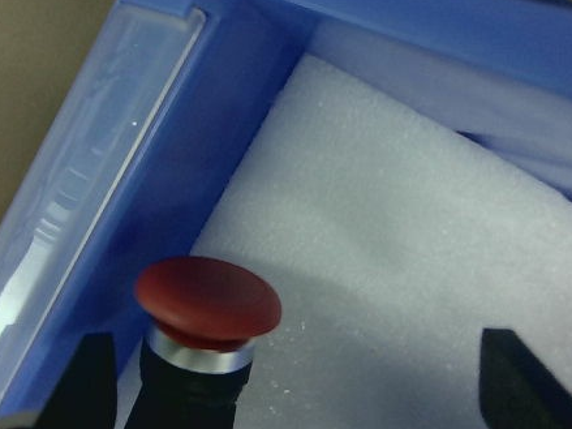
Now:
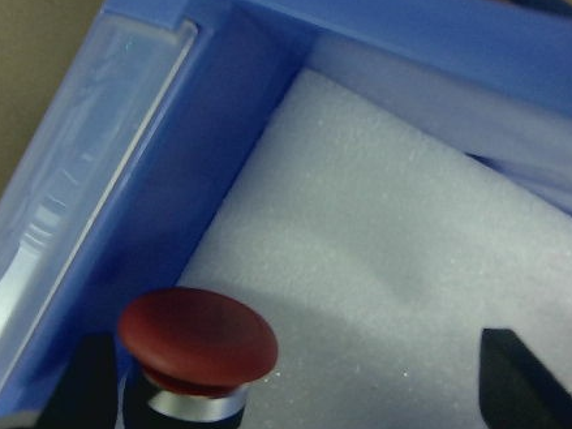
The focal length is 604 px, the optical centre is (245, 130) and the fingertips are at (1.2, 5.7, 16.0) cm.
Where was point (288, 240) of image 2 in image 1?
[291, 213]
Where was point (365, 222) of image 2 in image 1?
[363, 196]
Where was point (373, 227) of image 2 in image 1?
[370, 201]
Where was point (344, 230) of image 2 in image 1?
[343, 203]
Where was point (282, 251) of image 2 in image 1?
[285, 223]
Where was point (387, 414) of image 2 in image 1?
[385, 374]
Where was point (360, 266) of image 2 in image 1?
[358, 237]
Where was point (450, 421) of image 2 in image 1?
[443, 381]
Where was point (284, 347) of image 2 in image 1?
[288, 312]
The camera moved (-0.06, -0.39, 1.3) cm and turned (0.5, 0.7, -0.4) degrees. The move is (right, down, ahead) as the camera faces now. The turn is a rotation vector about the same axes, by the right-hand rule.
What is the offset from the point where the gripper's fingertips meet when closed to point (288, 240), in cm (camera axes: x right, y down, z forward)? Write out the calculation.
In image 1: (291, 213)
Lens distortion: small
Without the rotation = (291, 213) rotated by (-0.5, -0.7, 0.4) degrees = (283, 219)
Parallax in y = 219 - 240 = -21 px
Pixels from centre = 219 - 130 = 89 px
Depth = (focal length · move down - pixels from centre · move ahead) / parallax = (604 · (-0.39) - 89 · 1.3) / (-21) = (-235.56 - 115.7) / (-21) = -351.26 / (-21) = 16.7 cm
Right of the camera = (x - centre x) · depth / focal length = (288 - 245) · 16.7 / 604 = 1.2 cm
Down from the camera = (y - centre y) · depth / focal length = (240 - 130) · 16.7 / 604 = 3.0 cm
Offset = (right, down, depth) - fingertips = (1.2, 3.0, 16.7) - (1.2, 5.7, 16.0) = (0.0, -2.7, 0.7) cm
Between the fingers? no
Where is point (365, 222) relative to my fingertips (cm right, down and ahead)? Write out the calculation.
In image 1: (363, 196)
Lens distortion: small
Without the rotation = (363, 196) rotated by (-0.5, -0.7, 0.4) degrees = (355, 202)
Parallax in y = 202 - 222 = -20 px
Pixels from centre = 202 - 130 = 72 px
Depth = (focal length · move down - pixels from centre · move ahead) / parallax = (604 · (-0.39) - 72 · 1.3) / (-20) = (-235.56 - 93.6) / (-20) = -329.16 / (-20) = 16.5 cm
Right of the camera = (x - centre x) · depth / focal length = (365 - 245) · 16.5 / 604 = 3.3 cm
Down from the camera = (y - centre y) · depth / focal length = (222 - 130) · 16.5 / 604 = 2.5 cm
Offset = (right, down, depth) - fingertips = (3.3, 2.5, 16.5) - (1.2, 5.7, 16.0) = (2.1, -3.2, 0.5) cm
Between the fingers? no
